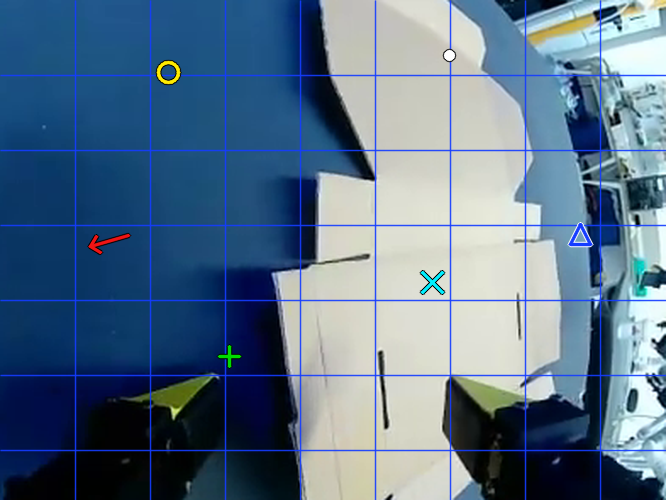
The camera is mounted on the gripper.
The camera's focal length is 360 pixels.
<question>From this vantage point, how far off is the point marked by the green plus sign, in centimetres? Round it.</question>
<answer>Approximately 12 centimeters.</answer>
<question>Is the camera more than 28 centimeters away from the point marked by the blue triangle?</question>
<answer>Yes</answer>
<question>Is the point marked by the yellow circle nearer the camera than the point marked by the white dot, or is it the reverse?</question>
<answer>Going with the point marked by the yellow circle.</answer>
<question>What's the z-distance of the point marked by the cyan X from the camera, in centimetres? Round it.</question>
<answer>Roughly 20 centimeters.</answer>
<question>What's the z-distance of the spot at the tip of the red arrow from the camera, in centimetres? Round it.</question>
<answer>10 centimeters or so.</answer>
